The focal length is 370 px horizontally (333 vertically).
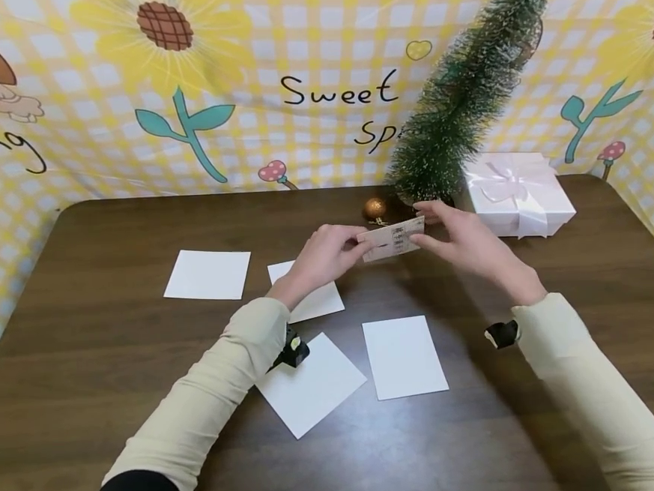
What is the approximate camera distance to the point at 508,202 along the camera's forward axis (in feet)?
1.793

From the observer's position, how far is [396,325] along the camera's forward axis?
1.651ft

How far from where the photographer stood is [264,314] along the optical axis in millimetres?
371

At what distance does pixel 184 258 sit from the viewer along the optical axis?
570 mm

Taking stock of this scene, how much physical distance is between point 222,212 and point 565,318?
0.527 meters

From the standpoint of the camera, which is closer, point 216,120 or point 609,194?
point 216,120

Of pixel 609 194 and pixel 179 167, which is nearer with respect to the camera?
pixel 179 167

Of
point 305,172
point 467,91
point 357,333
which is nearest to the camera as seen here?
point 467,91

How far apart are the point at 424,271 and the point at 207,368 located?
13.83 inches

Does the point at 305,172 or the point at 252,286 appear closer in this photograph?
the point at 252,286

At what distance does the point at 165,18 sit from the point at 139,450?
18.46 inches

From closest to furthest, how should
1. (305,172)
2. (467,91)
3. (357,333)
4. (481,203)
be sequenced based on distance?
(467,91), (357,333), (481,203), (305,172)

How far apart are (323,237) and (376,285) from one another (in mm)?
155

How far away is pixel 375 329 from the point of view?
49.8 cm

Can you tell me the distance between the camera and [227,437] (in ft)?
1.390

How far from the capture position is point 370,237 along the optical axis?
47.6 cm

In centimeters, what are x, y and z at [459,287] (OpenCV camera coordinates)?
(19.9, 7.1, 54.1)

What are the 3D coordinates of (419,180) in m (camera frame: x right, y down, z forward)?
(0.135, -0.106, 0.527)

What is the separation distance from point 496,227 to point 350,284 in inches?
10.10

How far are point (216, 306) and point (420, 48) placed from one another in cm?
45.9

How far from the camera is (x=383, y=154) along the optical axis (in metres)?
0.623

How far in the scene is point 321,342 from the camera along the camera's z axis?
48.5cm

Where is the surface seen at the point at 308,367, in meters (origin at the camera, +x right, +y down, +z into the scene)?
(-0.023, 0.172, 0.467)
